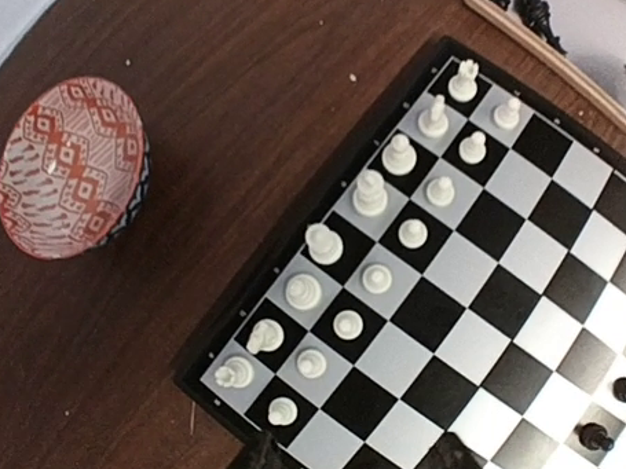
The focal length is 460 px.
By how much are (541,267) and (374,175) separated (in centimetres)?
11.1

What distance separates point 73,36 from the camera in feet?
1.14

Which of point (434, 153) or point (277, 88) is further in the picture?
point (277, 88)

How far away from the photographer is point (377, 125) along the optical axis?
0.28 metres

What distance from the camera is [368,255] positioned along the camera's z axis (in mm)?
259

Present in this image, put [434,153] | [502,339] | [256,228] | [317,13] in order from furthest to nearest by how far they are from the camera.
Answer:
[317,13]
[256,228]
[434,153]
[502,339]

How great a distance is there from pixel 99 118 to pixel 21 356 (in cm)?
18.7

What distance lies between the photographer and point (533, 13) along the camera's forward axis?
0.27 metres

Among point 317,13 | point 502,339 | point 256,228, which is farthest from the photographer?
point 317,13

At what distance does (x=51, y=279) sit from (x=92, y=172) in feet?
0.28

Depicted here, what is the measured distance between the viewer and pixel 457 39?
29.5cm

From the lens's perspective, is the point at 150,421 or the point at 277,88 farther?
the point at 277,88

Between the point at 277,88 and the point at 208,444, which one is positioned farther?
the point at 277,88

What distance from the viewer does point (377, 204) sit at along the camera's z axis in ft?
0.85

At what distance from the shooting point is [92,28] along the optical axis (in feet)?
1.14

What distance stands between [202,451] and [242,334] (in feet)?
0.28

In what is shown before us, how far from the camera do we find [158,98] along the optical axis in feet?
1.05

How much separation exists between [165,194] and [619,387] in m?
0.31

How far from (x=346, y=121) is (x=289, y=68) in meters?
0.06

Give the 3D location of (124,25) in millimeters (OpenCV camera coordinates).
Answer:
(-161, -172, 340)

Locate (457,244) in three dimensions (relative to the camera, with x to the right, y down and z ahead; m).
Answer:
(0.081, 0.006, 0.253)

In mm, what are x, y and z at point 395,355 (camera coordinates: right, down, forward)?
(45, 67, 247)

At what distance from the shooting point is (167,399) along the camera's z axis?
277mm
